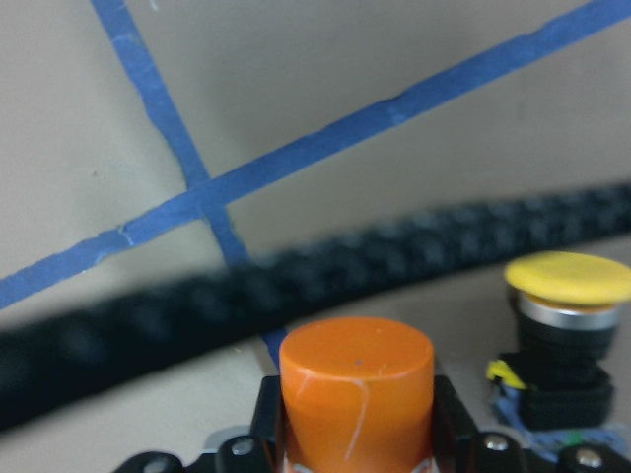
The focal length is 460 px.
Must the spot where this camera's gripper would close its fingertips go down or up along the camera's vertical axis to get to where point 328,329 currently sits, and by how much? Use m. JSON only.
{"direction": "up", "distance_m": 0.028}

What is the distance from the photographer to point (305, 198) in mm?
162

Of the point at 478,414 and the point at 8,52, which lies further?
the point at 478,414

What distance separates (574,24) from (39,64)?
0.587 ft

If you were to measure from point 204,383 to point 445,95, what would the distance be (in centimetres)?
13.7

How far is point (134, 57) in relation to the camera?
0.152 metres

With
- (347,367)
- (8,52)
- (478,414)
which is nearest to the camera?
(347,367)

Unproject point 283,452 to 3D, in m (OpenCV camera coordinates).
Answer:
(-0.010, 0.062, 0.133)

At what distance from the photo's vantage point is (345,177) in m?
0.161

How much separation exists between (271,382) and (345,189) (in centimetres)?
7.0

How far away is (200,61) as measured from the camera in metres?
0.153

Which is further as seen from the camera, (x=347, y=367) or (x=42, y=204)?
(x=42, y=204)

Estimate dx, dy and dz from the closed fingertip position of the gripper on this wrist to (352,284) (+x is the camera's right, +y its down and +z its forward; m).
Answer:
(0.000, -0.041, 0.008)

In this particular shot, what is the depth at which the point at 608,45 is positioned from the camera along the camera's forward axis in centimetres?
15.4

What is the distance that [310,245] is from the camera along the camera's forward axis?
16.5 cm

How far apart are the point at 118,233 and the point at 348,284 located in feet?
0.277

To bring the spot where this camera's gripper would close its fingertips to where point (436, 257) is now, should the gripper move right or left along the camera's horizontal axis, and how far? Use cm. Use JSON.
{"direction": "right", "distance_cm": 3.1}

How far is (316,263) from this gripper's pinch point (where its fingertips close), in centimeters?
5.0

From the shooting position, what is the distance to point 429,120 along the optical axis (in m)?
0.158

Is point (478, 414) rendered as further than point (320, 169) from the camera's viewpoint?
Yes

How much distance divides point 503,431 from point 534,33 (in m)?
0.142

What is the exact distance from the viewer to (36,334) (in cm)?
16.5

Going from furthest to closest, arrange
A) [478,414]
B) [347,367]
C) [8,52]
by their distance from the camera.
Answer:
[478,414] → [8,52] → [347,367]

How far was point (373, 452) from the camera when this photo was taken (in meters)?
0.121

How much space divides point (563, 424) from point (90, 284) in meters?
0.170

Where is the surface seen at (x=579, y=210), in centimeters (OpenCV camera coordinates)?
(9.4, -1.0, 16.5)

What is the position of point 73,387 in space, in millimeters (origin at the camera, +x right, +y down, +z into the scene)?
(-90, 55, 168)
